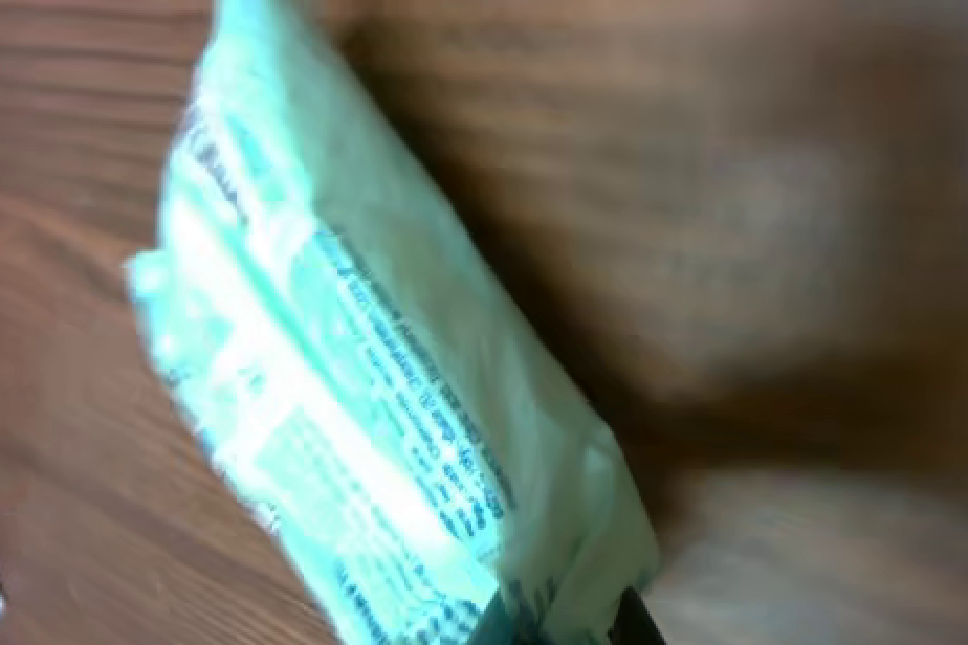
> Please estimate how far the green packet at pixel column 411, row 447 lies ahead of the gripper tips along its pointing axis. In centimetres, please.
roughly 1.0 cm
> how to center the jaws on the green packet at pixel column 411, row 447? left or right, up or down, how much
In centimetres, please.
2.1 cm left, 2.3 cm up
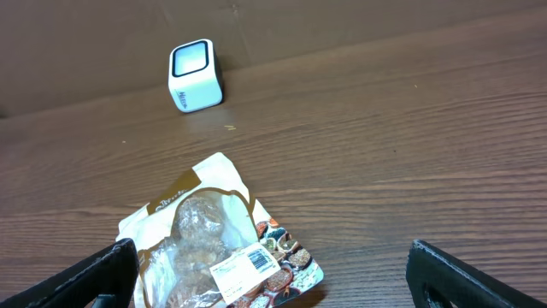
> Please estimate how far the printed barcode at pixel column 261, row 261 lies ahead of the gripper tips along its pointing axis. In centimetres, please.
roughly 9.5 cm
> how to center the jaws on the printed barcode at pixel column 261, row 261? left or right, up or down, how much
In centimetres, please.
0.9 cm left, 10.2 cm down
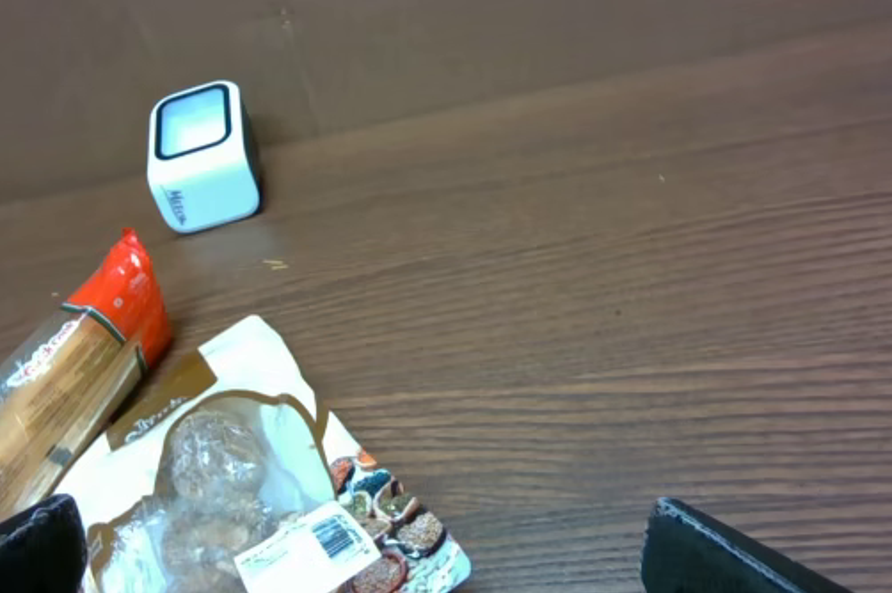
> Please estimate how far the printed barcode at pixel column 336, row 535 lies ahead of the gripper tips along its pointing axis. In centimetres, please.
roughly 9.8 cm
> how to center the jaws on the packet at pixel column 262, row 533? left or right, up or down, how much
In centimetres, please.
4.2 cm left, 11.0 cm down
